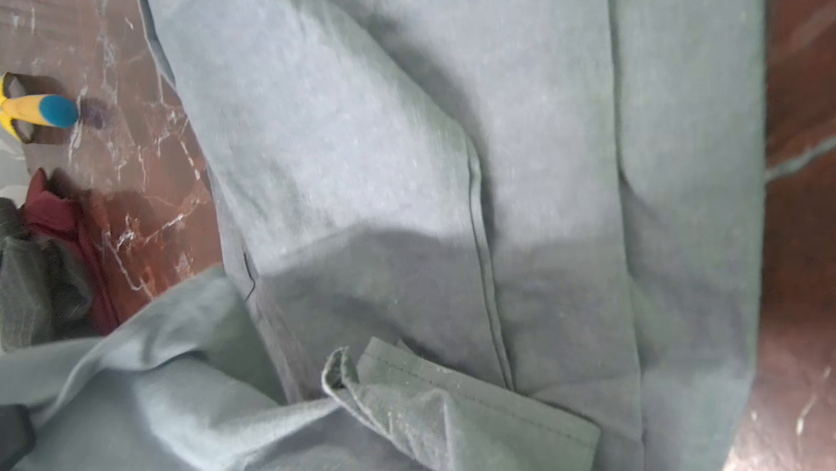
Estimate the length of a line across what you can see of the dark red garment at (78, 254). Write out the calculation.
Physical span ≈ 16.3 cm
Edges: (30, 182), (115, 309)
Span in pixels = √((115 - 30)² + (309 - 182)²) = 153 px
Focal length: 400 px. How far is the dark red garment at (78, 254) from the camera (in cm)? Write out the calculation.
Depth = focal length × physical span / span in pixels = 400 × 16.3 / 153 = 42.6 cm
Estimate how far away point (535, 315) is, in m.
0.12
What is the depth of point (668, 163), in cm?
10.1
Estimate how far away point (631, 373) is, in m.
0.12
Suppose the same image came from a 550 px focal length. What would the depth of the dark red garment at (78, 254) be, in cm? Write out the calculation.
Depth = focal length × physical span / span in pixels = 550 × 16.3 / 153 = 58.6 cm
